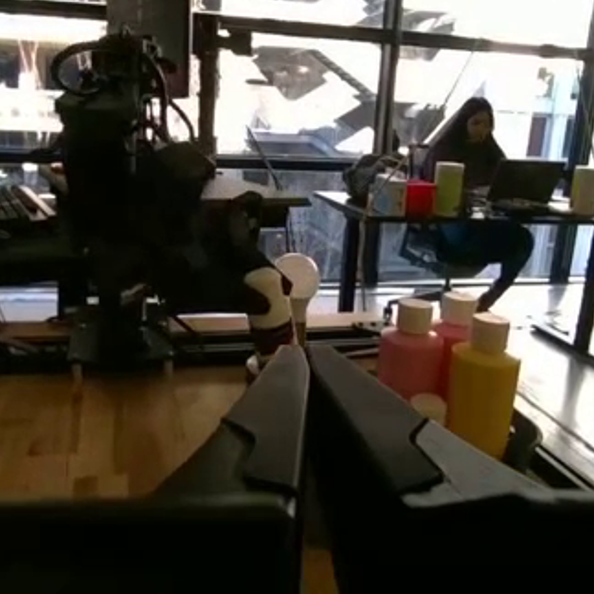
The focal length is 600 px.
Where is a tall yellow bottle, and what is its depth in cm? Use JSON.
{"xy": [484, 371], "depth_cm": 43.0}
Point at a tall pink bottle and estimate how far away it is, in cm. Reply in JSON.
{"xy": [411, 345], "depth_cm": 46.0}
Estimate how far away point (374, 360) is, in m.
0.759
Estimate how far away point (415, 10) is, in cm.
360.7
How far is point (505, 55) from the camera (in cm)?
378.4
